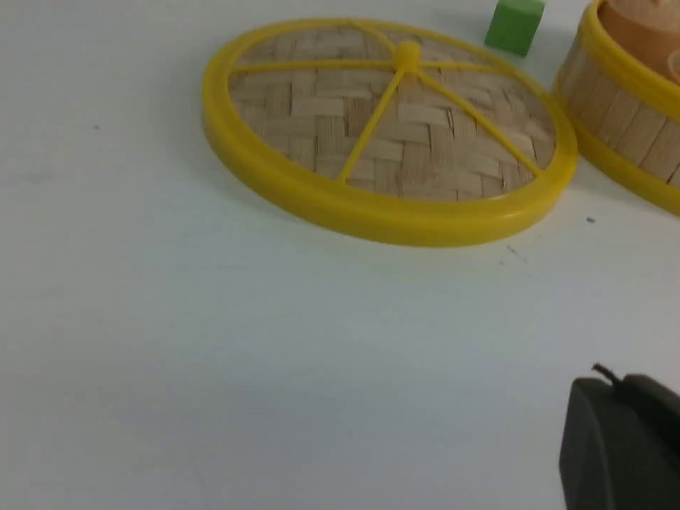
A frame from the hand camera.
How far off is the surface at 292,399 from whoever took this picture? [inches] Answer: 9.3 in
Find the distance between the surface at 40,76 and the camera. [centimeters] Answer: 36.9 cm
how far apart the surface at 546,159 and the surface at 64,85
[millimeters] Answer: 272 mm
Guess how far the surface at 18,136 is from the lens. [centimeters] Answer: 32.5 cm
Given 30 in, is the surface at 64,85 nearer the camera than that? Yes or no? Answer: Yes
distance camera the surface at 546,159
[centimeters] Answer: 35.6 cm
